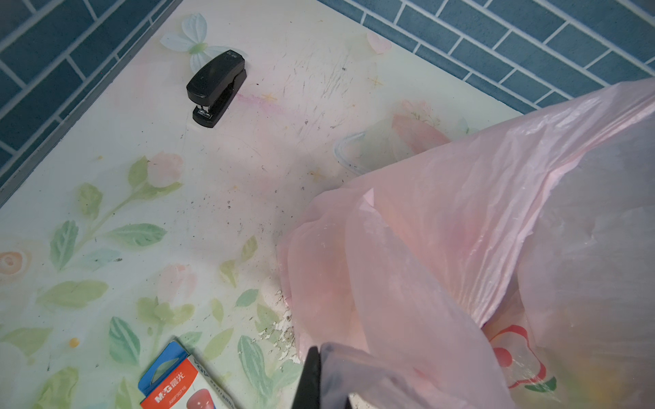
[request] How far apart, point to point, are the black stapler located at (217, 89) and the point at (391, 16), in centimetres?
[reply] 39.3 cm
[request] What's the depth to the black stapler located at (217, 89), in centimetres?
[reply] 29.0 cm
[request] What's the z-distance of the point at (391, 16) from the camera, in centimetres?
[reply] 45.8 cm
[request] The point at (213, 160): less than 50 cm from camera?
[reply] yes
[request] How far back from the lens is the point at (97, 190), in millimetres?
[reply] 265 mm
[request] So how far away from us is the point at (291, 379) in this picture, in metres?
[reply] 0.255 m
